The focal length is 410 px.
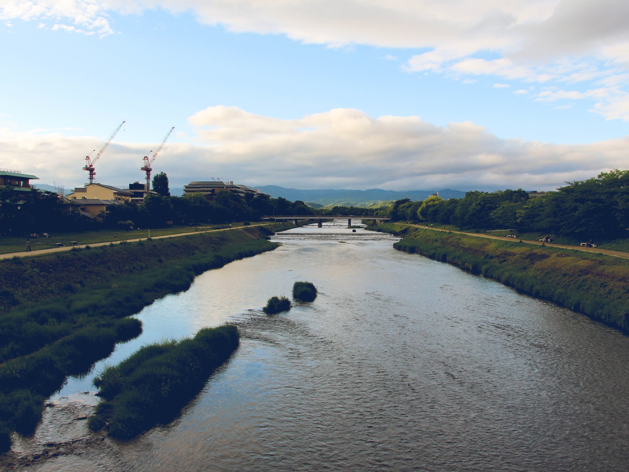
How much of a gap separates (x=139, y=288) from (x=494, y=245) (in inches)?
2042

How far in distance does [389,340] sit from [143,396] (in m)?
15.4

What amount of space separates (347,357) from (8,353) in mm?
17555

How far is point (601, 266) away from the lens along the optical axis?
37.8m

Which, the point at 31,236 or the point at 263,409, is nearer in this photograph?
the point at 263,409

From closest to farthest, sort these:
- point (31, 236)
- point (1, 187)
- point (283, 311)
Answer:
point (283, 311)
point (31, 236)
point (1, 187)

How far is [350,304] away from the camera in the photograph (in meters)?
36.2

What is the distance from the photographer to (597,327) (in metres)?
29.4

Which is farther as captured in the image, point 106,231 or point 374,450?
point 106,231

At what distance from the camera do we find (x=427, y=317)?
32114 mm

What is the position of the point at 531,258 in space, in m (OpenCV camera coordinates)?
(26.59, 2.78, 50.00)

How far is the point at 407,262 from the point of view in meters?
65.1

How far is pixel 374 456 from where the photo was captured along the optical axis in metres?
14.6

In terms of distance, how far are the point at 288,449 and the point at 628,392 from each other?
16441 mm

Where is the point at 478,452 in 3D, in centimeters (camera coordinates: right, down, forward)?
(598, 789, 1484)

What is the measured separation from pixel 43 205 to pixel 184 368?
6007 cm

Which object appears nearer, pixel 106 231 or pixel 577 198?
pixel 577 198

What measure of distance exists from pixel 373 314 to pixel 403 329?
4.36 m

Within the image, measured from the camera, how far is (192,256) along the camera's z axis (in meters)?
61.7

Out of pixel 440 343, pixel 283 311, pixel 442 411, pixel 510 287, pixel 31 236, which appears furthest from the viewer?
pixel 31 236

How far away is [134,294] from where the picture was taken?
35.4 metres

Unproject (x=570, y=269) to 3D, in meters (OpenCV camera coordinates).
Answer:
(25.71, 3.35, 40.95)

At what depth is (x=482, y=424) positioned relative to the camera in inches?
657
